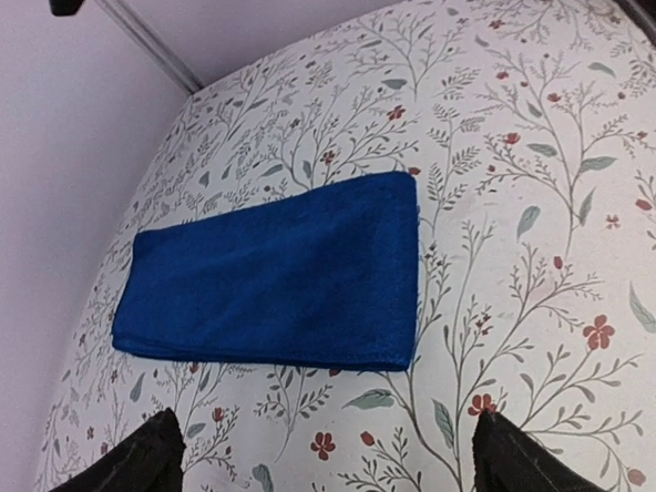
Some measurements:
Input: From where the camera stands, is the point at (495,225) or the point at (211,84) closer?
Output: the point at (495,225)
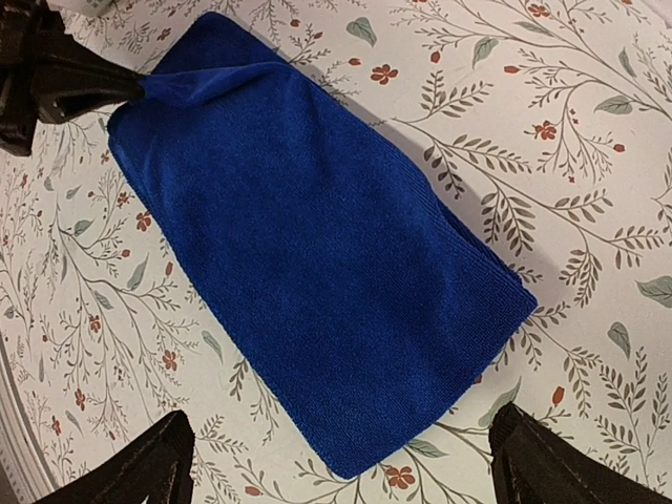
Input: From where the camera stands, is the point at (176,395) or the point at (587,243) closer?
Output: the point at (587,243)
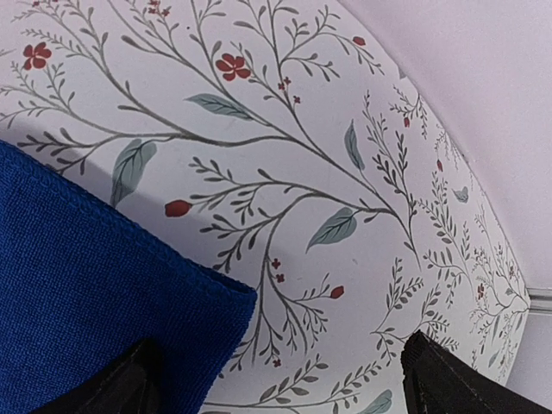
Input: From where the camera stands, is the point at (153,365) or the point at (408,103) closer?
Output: the point at (153,365)
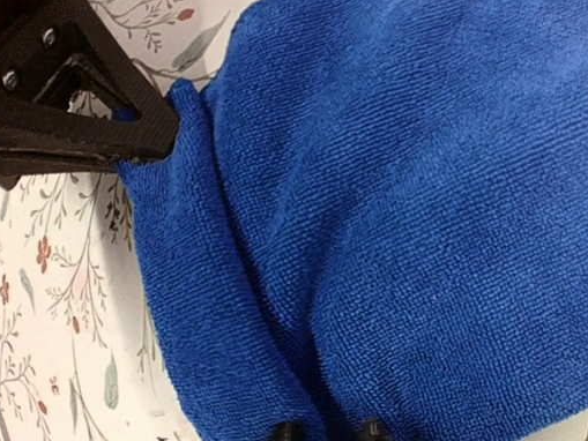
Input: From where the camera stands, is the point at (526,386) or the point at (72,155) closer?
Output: the point at (526,386)
